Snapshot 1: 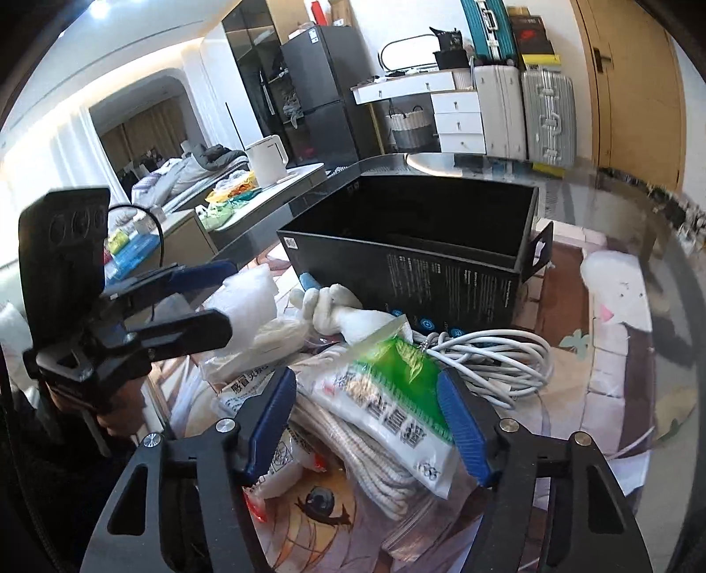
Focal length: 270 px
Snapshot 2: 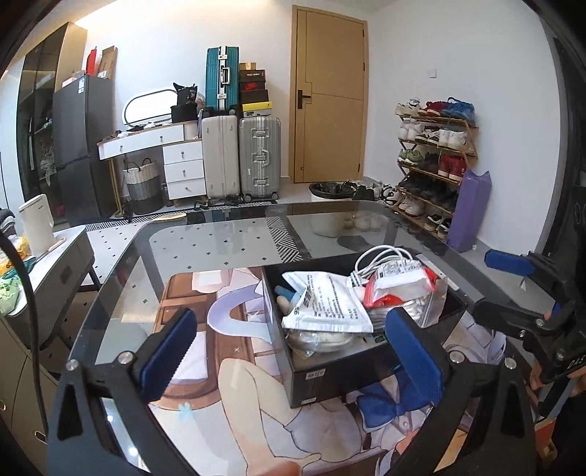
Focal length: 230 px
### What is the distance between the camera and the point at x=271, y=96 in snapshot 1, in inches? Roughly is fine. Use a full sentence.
Along the camera's viewing axis, the point at x=271, y=96 in snapshot 1 is 83 inches out.

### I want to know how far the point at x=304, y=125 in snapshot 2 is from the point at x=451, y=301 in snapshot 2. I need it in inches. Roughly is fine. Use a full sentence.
The direct distance between the point at x=304, y=125 in snapshot 2 and the point at x=451, y=301 in snapshot 2 works out to 94 inches.

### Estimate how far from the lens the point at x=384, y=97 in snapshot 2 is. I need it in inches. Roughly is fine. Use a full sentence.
The z-distance from the camera to the point at x=384, y=97 in snapshot 2 is 75 inches.

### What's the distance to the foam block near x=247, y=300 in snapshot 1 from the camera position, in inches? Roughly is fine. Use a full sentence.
The camera is separated from the foam block near x=247, y=300 in snapshot 1 by 5 inches.

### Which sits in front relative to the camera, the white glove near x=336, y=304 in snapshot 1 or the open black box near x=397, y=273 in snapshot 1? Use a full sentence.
Out of the white glove near x=336, y=304 in snapshot 1 and the open black box near x=397, y=273 in snapshot 1, closest to the camera is the open black box.

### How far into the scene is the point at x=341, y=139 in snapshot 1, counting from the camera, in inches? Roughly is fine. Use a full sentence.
The range from the camera to the point at x=341, y=139 in snapshot 1 is 82 inches.

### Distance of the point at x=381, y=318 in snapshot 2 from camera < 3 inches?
No

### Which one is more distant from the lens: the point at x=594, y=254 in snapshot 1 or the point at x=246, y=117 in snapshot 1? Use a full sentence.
Seen from the camera, of the point at x=594, y=254 in snapshot 1 and the point at x=246, y=117 in snapshot 1 the further one is the point at x=246, y=117 in snapshot 1.

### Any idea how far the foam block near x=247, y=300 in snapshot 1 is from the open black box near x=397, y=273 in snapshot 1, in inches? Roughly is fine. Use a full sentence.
The Euclidean distance from the foam block near x=247, y=300 in snapshot 1 to the open black box near x=397, y=273 in snapshot 1 measures 3 inches.

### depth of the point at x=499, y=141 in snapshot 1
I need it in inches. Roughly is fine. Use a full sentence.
Relative to the camera, the point at x=499, y=141 in snapshot 1 sits at a depth of 56 inches.

